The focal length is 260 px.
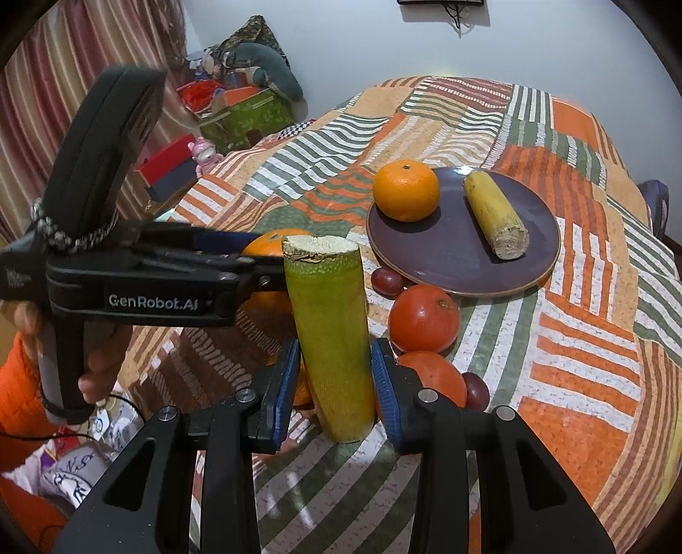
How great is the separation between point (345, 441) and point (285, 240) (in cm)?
10.9

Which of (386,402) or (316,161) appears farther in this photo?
(316,161)

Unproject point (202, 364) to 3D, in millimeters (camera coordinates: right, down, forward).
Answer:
(-103, 64, 182)

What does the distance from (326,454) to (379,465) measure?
0.097 ft

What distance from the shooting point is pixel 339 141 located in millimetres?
420

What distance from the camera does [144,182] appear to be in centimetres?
78.3

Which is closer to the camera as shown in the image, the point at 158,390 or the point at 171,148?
the point at 158,390

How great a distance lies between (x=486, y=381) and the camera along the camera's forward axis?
135 millimetres

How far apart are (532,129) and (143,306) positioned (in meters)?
0.559

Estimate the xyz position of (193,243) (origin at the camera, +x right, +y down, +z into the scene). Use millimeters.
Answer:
(-97, -27, 163)

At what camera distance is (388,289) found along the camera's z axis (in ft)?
0.644

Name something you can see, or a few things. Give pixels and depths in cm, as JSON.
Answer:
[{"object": "green stalk", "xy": [327, 332], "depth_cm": 9.9}, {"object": "red fruit", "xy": [423, 318], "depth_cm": 14.5}, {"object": "dark grape", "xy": [476, 389], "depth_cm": 12.6}]

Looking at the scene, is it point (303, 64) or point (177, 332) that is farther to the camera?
point (303, 64)

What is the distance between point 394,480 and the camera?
105mm

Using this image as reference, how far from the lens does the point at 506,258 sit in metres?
0.186

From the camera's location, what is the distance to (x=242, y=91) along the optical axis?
44.85 inches

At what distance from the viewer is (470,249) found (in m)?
0.211

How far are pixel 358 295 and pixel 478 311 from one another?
0.117m
